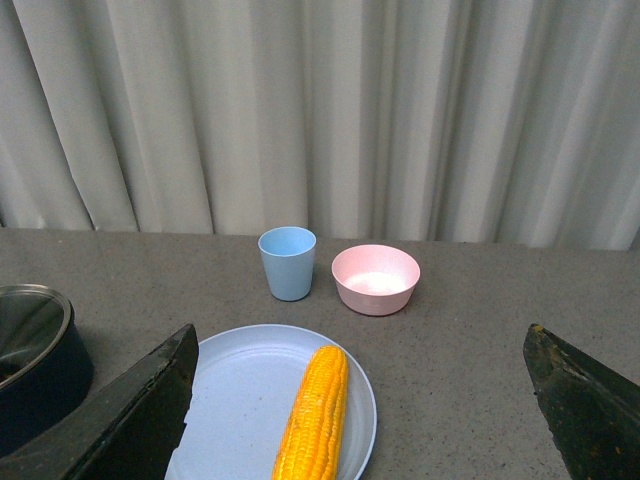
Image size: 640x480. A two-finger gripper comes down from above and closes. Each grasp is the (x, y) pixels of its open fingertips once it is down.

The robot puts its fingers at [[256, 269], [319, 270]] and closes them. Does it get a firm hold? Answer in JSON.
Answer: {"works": true}

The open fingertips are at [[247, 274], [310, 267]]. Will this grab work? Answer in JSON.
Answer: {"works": false, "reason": "finger_hits_object"}

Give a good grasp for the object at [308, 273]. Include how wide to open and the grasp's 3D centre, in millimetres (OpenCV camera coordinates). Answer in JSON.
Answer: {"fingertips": [[256, 271], [321, 269]], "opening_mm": 87, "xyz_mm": [-42, 34, 532]}

